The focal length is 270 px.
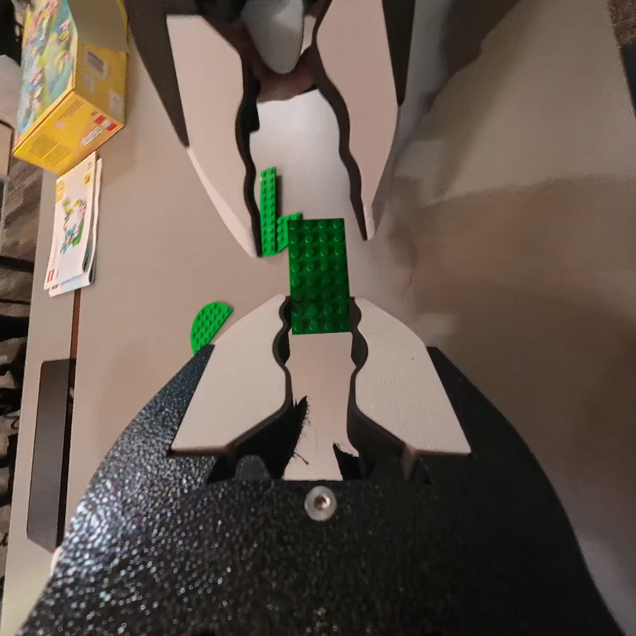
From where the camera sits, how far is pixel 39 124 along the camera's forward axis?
0.371 meters

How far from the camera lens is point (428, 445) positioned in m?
0.063

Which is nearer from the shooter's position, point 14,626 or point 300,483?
point 300,483

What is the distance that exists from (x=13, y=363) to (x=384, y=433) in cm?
265.0

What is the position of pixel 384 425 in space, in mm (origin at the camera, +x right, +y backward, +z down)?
(17, -68, 27)

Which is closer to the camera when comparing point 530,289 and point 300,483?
point 300,483

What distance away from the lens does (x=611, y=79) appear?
14.5cm

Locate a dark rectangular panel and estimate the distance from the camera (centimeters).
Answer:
(48,447), 39.1 centimeters

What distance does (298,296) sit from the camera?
0.457ft

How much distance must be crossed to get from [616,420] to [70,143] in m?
0.666

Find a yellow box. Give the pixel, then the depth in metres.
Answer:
[69,103], 0.345 metres

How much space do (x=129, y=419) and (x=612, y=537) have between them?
40.5cm

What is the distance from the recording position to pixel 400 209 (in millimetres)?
192

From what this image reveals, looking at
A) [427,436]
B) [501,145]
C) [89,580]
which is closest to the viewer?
[89,580]

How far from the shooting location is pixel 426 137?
18.8 centimetres

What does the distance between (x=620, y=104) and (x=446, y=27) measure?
12.5 cm

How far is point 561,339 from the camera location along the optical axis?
0.473ft

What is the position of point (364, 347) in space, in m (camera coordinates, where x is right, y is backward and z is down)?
(0.016, -0.093, 0.010)

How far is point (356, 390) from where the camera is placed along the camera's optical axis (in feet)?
0.253
